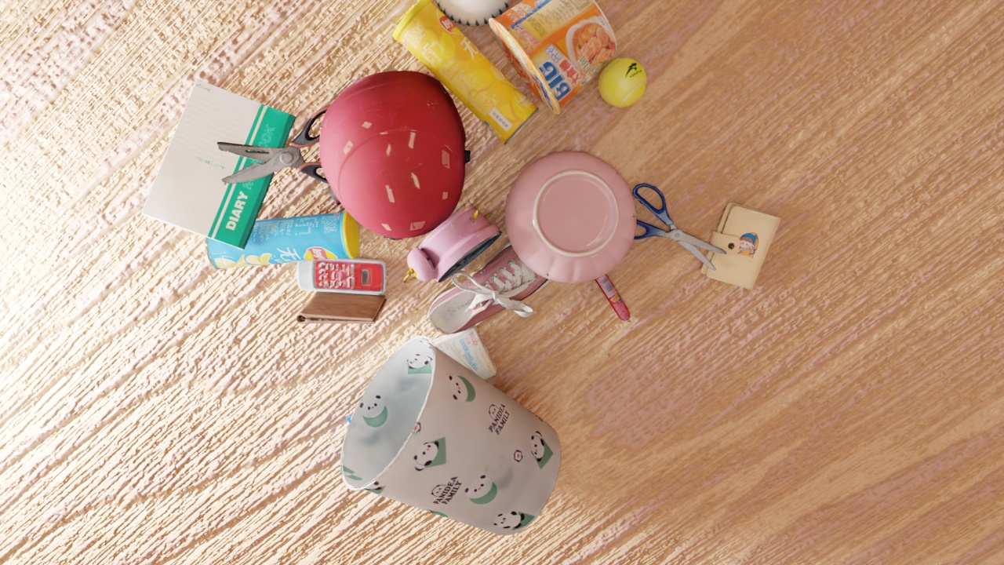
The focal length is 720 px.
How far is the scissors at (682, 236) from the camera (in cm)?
105.4
